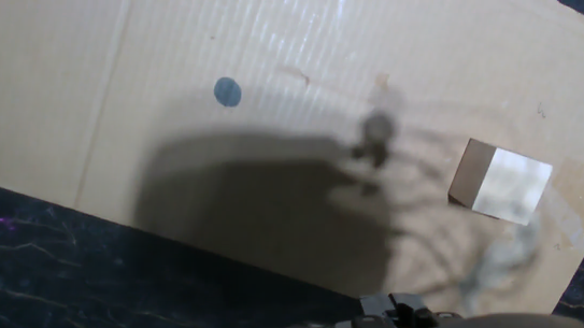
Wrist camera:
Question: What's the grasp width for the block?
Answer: I'd estimate 66 mm.

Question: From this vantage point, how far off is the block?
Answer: I'd say 368 mm.

